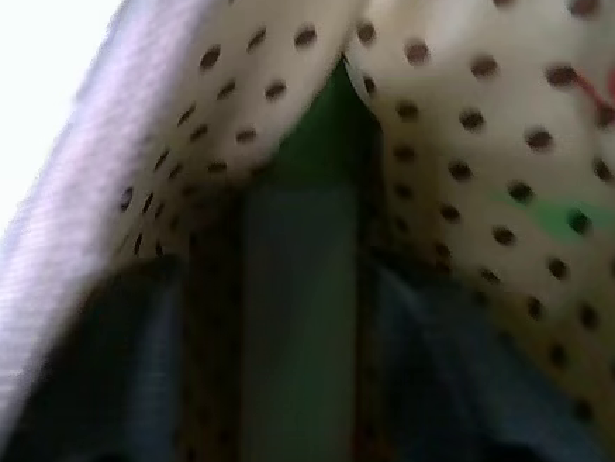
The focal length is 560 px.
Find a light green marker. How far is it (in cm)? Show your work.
Location: (299, 393)
Endpoints: (244, 300), (356, 306)
Span in the image = sqrt((356 - 244)^2 + (306 - 300)^2) = 112 px
True span: about 2.0 cm
Distance from the camera = focal length * true span / span in the image = 560 * 2.0 / 112 = 10.0 cm
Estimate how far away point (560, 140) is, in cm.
7.9
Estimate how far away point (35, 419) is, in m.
0.06
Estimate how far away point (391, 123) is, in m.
0.10
